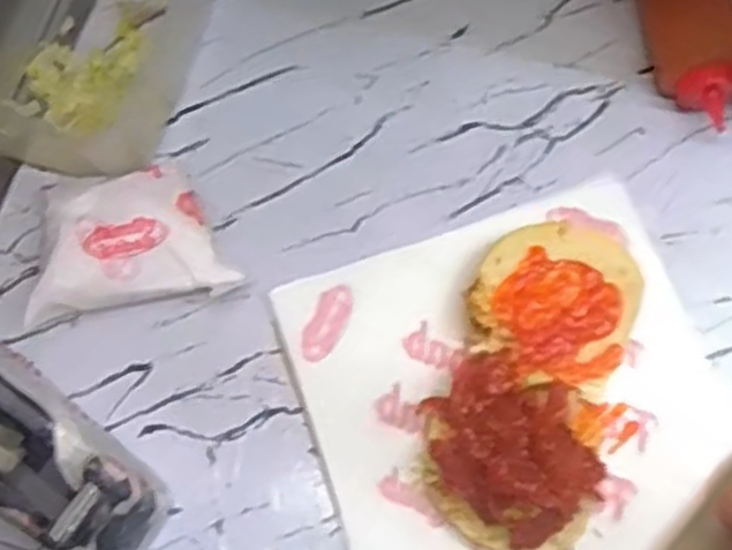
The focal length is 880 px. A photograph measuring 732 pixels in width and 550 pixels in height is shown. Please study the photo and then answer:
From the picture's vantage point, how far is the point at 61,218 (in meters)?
0.560

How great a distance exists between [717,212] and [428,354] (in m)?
0.222

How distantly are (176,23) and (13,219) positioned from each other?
186mm

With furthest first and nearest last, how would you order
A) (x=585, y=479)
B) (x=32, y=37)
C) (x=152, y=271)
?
(x=32, y=37), (x=152, y=271), (x=585, y=479)

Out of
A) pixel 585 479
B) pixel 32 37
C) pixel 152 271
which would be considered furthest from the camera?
pixel 32 37

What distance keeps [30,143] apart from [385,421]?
0.314 meters

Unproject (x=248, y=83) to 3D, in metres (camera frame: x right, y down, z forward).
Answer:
(-0.086, -0.140, 0.637)

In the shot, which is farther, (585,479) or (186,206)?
(186,206)

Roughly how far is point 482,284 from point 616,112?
16.9 centimetres

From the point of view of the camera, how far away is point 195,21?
0.645 metres

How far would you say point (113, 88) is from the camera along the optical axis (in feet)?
2.071

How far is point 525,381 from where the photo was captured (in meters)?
0.536

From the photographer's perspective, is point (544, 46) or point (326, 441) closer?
point (326, 441)

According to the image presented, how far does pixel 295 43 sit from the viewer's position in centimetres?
65.1

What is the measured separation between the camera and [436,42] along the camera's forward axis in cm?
64.9

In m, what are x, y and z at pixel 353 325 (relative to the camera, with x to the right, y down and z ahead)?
(-0.008, 0.033, 0.577)

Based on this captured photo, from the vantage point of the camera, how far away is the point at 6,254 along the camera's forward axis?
599 mm

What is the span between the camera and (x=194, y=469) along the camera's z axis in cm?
55.4

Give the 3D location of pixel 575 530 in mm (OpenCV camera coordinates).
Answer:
(121, 147, 521)

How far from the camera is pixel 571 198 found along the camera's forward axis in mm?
602

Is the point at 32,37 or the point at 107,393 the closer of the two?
the point at 107,393

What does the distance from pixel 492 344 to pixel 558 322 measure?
4.3 cm

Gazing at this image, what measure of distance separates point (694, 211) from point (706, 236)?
0.063ft
